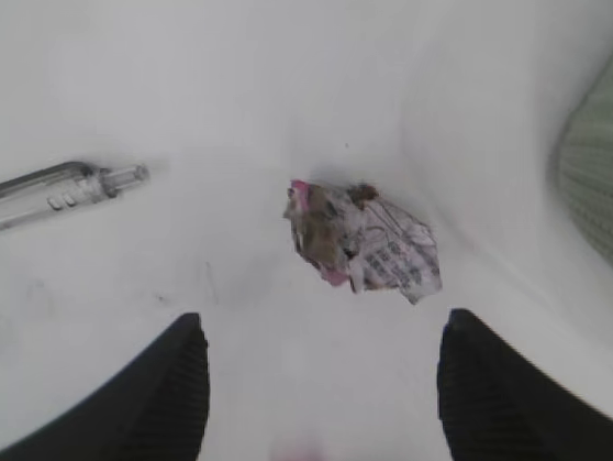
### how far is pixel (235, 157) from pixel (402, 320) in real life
~87 millimetres

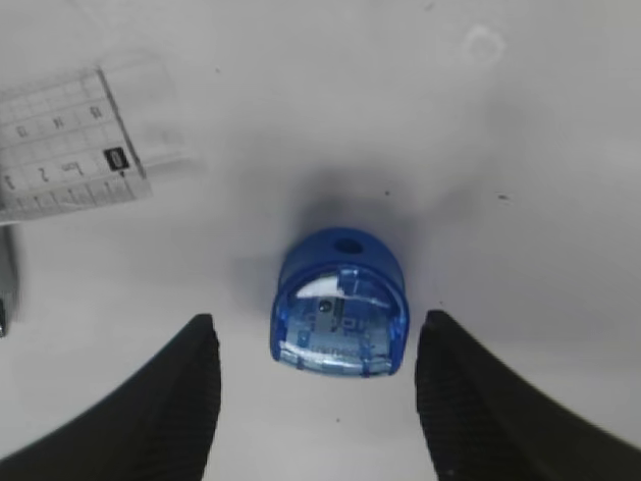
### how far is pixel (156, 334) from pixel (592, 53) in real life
~141 millimetres

